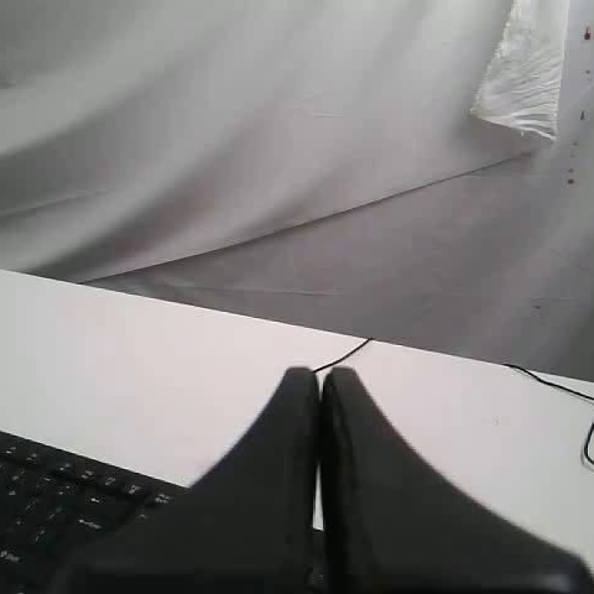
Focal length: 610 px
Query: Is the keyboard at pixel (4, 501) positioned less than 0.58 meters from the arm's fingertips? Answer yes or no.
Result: yes
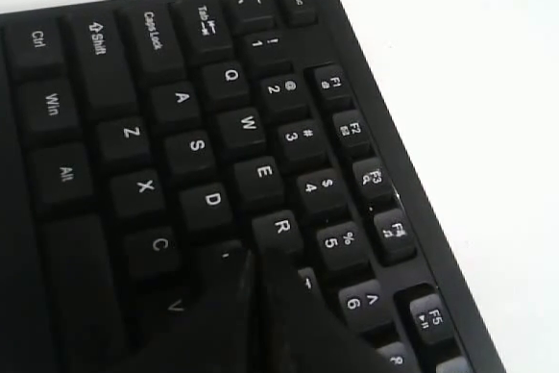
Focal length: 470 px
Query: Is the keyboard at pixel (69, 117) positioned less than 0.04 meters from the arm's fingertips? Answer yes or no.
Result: no
